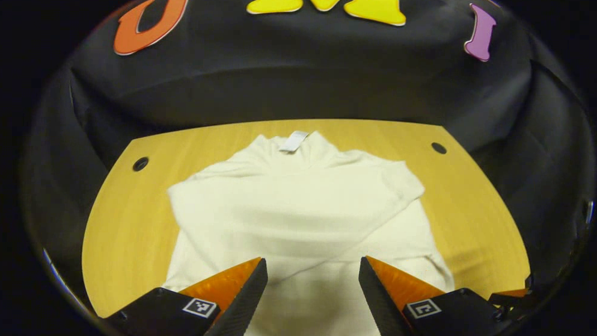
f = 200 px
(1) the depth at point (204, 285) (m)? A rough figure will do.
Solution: About 0.09 m
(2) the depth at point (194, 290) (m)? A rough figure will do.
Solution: About 0.08 m
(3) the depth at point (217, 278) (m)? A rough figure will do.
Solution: About 0.10 m
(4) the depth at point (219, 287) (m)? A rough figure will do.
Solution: About 0.09 m
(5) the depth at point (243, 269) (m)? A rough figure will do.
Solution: About 0.12 m
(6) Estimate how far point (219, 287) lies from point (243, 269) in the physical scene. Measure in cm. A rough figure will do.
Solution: About 3 cm
